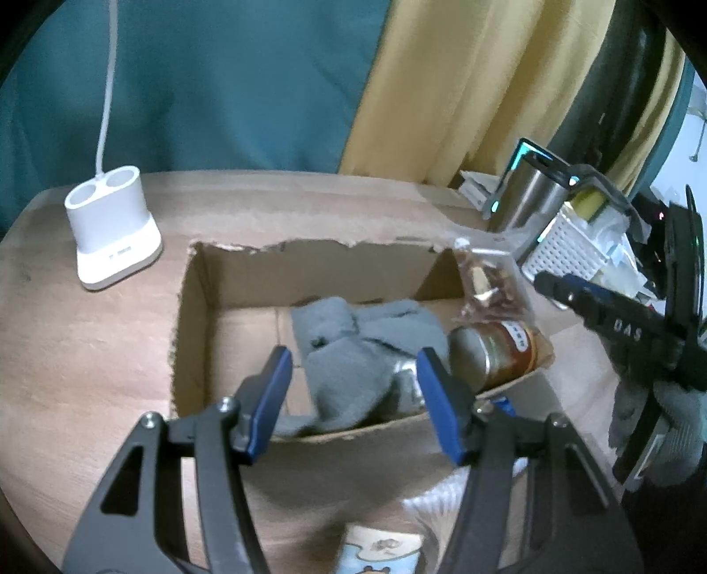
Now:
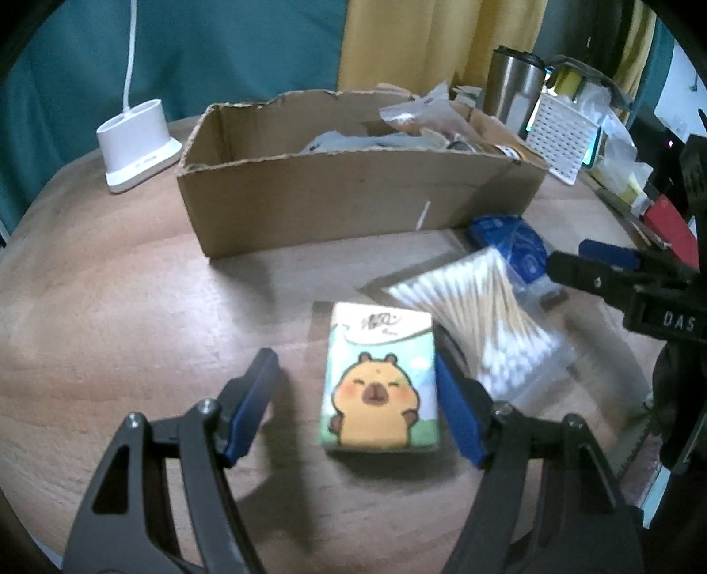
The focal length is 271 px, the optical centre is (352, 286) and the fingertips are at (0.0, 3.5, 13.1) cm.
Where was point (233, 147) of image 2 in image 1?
[219, 288]
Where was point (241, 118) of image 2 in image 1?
[229, 259]
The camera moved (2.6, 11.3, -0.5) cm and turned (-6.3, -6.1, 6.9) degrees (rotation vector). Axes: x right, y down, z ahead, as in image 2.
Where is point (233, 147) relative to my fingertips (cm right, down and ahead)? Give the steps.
Match in image 1: (219, 288)
Lens distortion: too large to triangulate
Estimated depth ≈ 19.8 cm
Right of the camera ≈ -10.4 cm
Down from the camera ≈ -12.1 cm
Offset = (right, down, depth) - fingertips = (-10.4, -12.1, 19.8) - (0.0, 3.5, 13.1) = (-10.4, -15.6, 6.7) cm
Would closing now pinch that exact spot? no
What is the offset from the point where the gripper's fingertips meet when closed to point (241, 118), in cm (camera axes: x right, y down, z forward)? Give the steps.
Match in image 1: (229, 259)
Lens distortion: too large to triangulate
Estimated depth ≈ 18.0 cm
Right of the camera ≈ -9.3 cm
Down from the camera ≈ -14.0 cm
Offset = (right, down, depth) - fingertips = (-9.3, -14.0, 18.0) - (0.0, 3.5, 13.1) = (-9.3, -17.5, 4.9) cm
Would closing now pinch that exact spot? no
